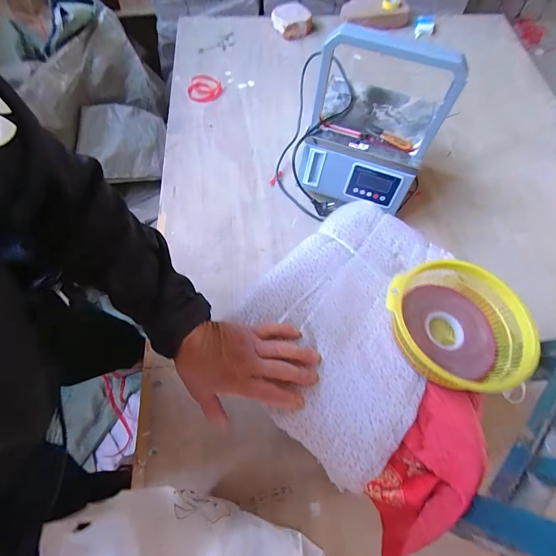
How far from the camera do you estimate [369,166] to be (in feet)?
2.33

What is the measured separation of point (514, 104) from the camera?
1062mm

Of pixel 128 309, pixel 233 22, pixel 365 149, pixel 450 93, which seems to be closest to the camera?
pixel 128 309

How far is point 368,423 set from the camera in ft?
1.13

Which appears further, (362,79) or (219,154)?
(362,79)

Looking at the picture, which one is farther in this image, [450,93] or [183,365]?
[450,93]

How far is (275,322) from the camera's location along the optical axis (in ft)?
1.28

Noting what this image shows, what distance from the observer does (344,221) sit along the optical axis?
0.47 metres

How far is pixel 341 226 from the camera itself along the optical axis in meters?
0.47

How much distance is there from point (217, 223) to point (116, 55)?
0.85 m

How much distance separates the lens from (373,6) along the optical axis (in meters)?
1.21

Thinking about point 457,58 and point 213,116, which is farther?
point 213,116

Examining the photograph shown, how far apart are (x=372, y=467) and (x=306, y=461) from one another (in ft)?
0.90

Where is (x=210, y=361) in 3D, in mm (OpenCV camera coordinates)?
(-74, 92, 347)

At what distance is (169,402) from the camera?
60.6 cm

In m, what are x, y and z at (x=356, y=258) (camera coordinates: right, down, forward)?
(0.110, -0.027, 0.446)

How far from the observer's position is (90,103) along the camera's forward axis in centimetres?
126.7

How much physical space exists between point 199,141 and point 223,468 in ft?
2.76

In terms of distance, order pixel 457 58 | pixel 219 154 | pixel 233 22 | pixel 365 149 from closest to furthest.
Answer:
pixel 457 58, pixel 365 149, pixel 219 154, pixel 233 22

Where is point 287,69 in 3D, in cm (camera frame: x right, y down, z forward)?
(3.3, -77.3, 118.4)

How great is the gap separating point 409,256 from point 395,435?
24.2cm

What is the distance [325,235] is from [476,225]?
0.64m

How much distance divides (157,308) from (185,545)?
0.29 m
